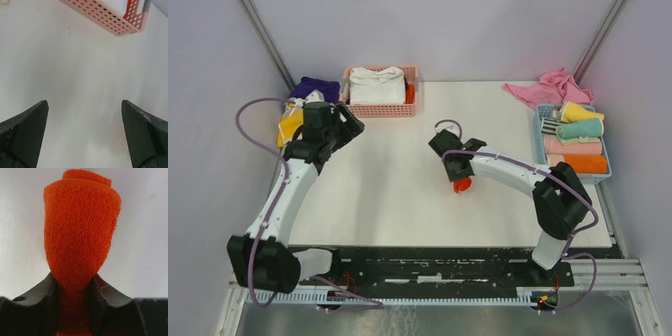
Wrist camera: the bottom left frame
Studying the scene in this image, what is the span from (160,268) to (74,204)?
0.227 m

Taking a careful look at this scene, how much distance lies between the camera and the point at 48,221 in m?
0.100

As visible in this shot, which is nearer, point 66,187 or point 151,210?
point 66,187

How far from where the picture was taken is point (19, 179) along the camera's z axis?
16.7cm

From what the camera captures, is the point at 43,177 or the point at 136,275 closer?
the point at 43,177

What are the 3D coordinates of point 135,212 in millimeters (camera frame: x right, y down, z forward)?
(72, -56, 216)

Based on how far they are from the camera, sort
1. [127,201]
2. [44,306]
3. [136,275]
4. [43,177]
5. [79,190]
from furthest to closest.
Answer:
[136,275] > [127,201] > [43,177] > [79,190] > [44,306]

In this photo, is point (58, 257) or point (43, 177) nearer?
point (58, 257)

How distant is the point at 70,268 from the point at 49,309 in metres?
0.034

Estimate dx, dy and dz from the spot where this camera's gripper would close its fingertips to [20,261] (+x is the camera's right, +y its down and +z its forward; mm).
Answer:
(-77, -4, 53)

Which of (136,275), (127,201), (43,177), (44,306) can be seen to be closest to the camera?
(44,306)

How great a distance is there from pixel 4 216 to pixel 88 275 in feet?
0.447

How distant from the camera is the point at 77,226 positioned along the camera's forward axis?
9.4 cm

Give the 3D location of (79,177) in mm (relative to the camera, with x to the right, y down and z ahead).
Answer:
(-3, -52, 106)

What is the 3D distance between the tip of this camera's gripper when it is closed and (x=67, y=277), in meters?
0.047

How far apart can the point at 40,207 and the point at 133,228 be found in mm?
134

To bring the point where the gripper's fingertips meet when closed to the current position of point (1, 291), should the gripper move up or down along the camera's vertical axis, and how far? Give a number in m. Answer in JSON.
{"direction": "down", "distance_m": 0.040}

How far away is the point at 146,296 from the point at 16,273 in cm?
22.9

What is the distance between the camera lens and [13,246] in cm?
19.2

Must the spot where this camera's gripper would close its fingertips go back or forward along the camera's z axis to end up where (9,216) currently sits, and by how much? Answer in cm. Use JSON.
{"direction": "forward", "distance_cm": 2.9}

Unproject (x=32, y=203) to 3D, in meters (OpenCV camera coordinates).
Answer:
(-0.063, -0.059, 0.179)

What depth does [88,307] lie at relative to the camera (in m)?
0.109

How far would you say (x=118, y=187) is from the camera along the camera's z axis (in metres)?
0.198

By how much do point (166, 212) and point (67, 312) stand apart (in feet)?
0.678

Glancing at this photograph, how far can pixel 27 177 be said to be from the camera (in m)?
0.168

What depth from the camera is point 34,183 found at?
0.566 feet

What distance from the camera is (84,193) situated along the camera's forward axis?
9.3cm
